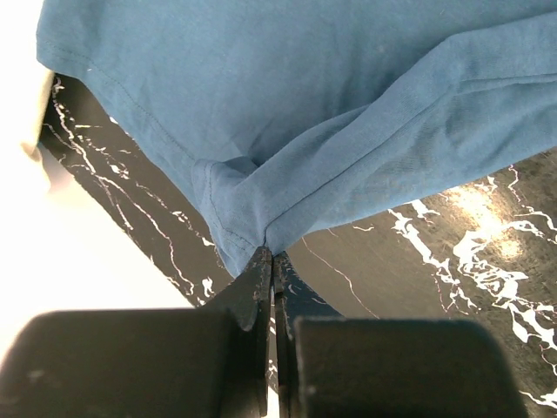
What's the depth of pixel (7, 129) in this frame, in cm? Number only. 27.3
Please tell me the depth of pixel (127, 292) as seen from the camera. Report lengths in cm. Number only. 37.0
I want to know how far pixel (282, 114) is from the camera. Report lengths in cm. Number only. 21.2
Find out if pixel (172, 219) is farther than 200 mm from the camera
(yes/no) yes
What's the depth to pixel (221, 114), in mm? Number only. 231
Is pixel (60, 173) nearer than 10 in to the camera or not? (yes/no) no
